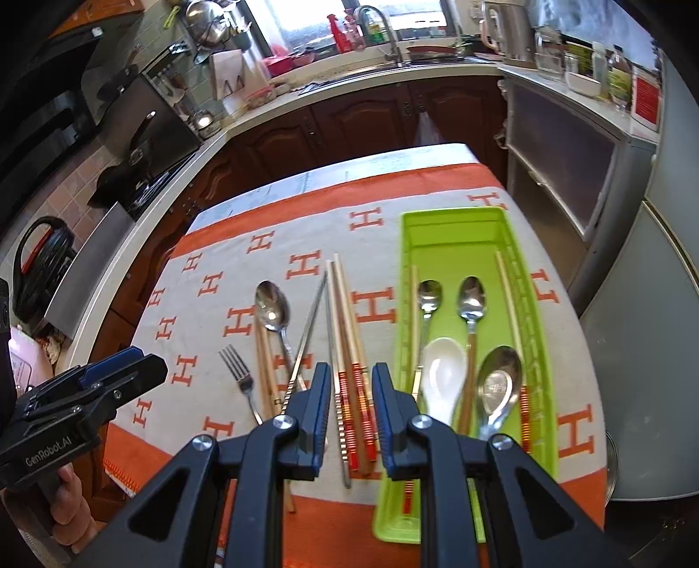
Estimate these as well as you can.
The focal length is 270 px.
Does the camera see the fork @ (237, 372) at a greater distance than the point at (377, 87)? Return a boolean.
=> false
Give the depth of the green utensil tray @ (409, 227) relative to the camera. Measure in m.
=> roughly 0.286 m
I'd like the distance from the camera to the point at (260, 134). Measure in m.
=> roughly 0.856 m
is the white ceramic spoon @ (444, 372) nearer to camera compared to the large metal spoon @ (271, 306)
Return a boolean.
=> true
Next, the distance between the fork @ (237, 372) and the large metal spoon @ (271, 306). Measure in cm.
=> roughly 8.6 cm
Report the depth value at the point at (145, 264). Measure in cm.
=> roughly 51.7 cm
